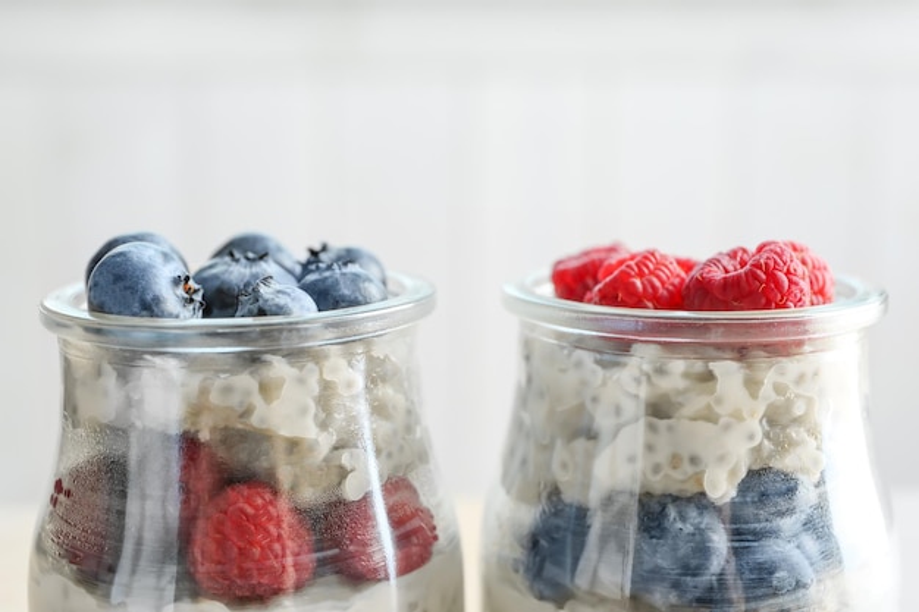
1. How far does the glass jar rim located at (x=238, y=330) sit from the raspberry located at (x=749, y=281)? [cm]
8.2
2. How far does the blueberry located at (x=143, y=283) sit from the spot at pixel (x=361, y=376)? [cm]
3.7
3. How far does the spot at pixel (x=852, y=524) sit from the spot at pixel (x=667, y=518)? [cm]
3.3
